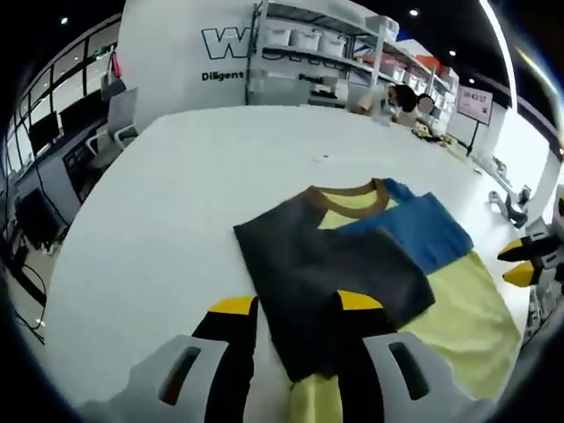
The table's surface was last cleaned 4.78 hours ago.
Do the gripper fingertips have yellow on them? Yes, the fingertips are yellow.
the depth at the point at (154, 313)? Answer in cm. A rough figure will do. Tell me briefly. Approximately 11 centimeters.
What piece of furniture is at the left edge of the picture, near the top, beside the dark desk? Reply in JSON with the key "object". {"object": "chair"}
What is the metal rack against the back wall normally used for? Storing bins and supplies
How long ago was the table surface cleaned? The table surface was cleaned 4.78 hours ago.
